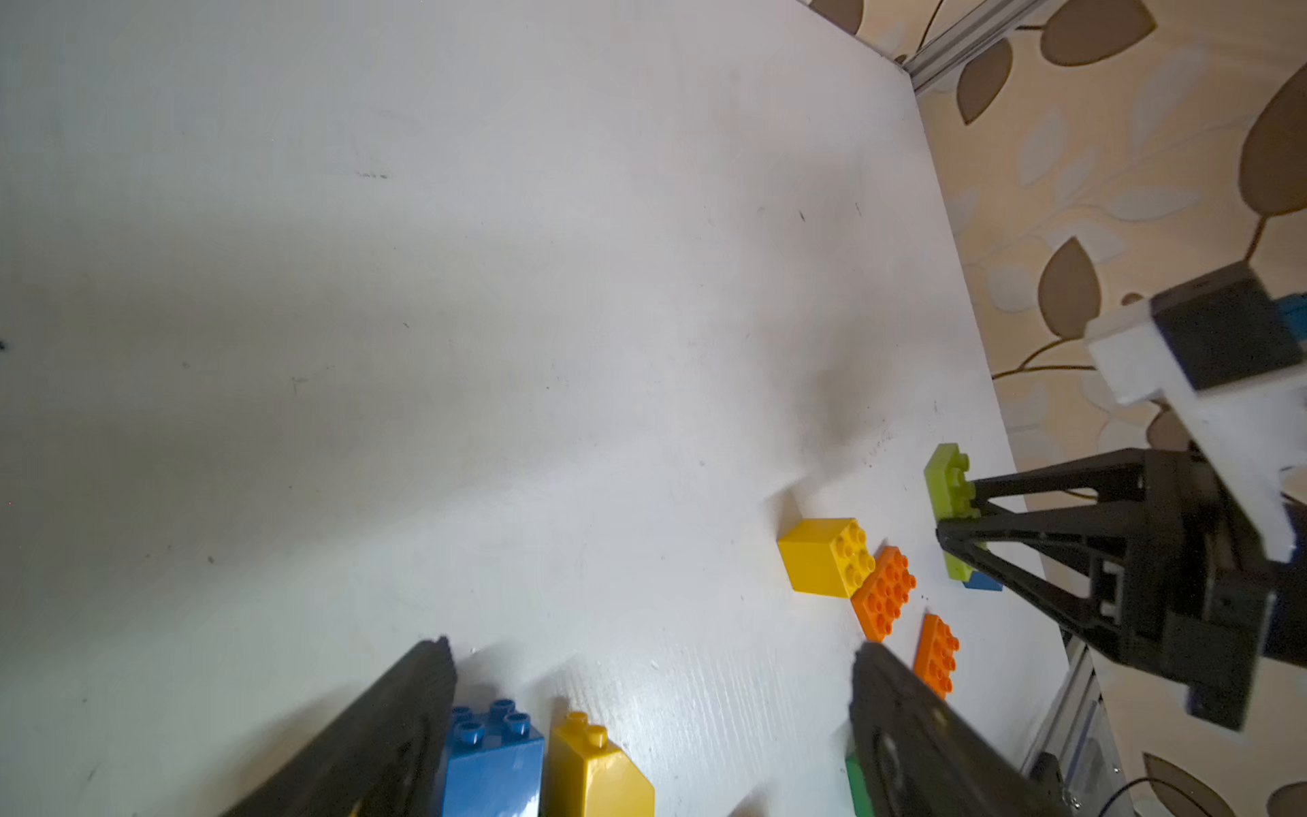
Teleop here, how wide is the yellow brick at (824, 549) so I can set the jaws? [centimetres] 5.4 centimetres.
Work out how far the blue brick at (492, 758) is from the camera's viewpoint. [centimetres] 14.4 centimetres.
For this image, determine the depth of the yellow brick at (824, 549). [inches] 10.4 inches.
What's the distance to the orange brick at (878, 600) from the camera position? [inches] 12.3 inches.
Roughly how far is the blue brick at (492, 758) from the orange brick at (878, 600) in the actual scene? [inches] 10.6 inches.
